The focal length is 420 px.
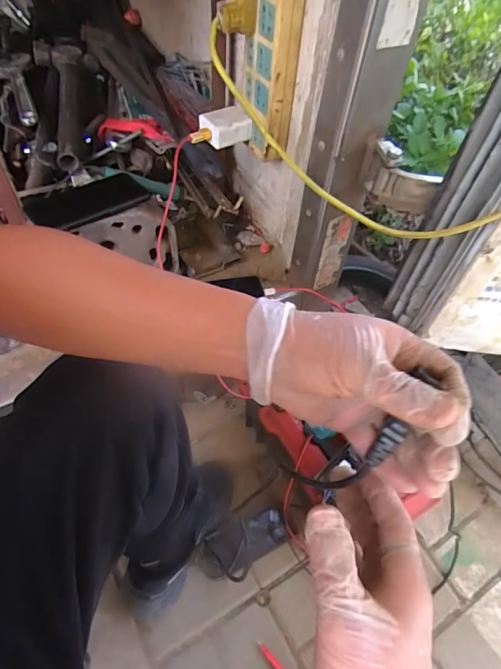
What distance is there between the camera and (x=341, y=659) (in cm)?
19.4

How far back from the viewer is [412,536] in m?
0.239

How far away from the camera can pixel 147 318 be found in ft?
0.920

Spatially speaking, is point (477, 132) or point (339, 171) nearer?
point (477, 132)

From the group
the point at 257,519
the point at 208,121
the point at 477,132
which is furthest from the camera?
the point at 257,519

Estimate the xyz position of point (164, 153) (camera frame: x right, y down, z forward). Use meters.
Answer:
(-0.143, -0.303, 0.709)

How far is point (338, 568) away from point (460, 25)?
141.7cm

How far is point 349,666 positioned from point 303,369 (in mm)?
146

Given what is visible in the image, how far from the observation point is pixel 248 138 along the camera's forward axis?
2.015ft

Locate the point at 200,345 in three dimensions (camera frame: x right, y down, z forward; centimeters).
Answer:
(-3.3, 0.7, 27.5)

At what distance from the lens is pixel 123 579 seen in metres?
0.678

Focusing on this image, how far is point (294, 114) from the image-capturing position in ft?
1.872

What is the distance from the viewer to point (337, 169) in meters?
0.552

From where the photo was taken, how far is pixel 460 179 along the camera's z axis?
19.45 inches

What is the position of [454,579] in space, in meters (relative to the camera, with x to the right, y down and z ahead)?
(0.361, 0.435, 0.729)

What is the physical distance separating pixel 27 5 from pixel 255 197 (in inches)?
28.04

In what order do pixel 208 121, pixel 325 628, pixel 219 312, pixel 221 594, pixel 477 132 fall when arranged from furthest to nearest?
pixel 221 594 → pixel 208 121 → pixel 477 132 → pixel 219 312 → pixel 325 628

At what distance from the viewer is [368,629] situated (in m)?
0.196

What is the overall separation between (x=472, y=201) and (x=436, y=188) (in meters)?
0.056

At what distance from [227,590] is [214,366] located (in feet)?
1.895

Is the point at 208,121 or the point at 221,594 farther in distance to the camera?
the point at 221,594

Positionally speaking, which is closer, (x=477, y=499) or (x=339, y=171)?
(x=339, y=171)

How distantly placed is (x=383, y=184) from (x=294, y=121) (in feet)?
0.492
